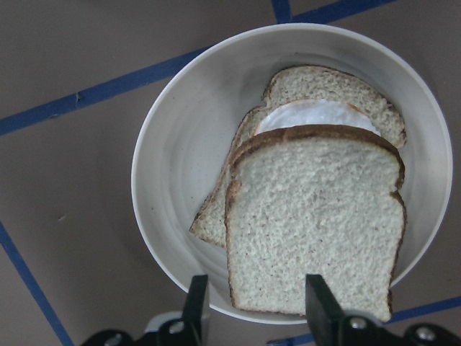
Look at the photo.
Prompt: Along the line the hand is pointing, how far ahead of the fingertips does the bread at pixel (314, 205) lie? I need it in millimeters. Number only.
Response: 35

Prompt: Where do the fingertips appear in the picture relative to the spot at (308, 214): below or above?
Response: below

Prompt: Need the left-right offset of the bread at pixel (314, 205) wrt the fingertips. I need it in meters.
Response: 0.035 right

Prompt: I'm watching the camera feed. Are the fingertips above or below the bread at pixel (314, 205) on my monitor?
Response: below

